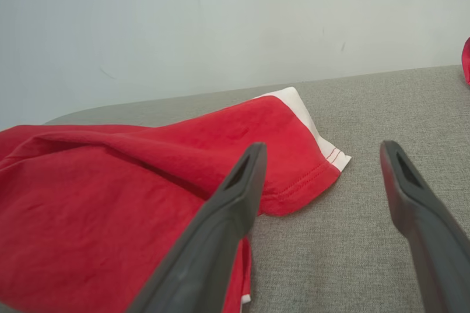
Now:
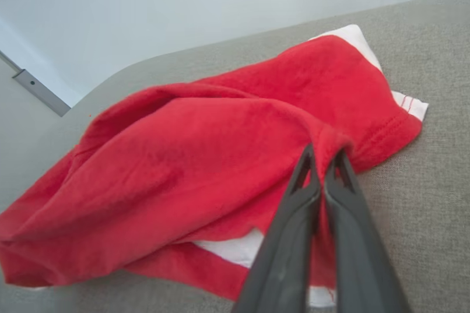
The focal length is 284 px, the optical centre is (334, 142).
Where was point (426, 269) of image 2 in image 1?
[348, 282]
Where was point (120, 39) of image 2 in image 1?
[61, 86]
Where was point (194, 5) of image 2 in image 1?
[149, 62]
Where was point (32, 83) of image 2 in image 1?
out of view
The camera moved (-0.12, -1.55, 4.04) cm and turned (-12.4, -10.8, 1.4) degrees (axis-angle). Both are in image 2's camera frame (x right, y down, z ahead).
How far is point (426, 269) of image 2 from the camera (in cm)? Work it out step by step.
In image 1: (348, 282)
Lens distortion: small
Corrected for the turn = (348, 282) rotated by (12.4, 10.8, -1.4) degrees = (402, 214)
Disparity in y = 214 - 269 = -55 px
Pixels from centre = 214 - 142 = 72 px
Depth = (focal length * move down - pixels from centre * move ahead) / disparity = (284 * (-1.55) - 72 * 4.04) / (-55) = (-440.2 - 290.88) / (-55) = -731.08 / (-55) = 13.3 cm
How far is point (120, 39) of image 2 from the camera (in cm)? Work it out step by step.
In image 1: (61, 86)
Lens distortion: too large to triangulate
Depth ~ 70.9 cm
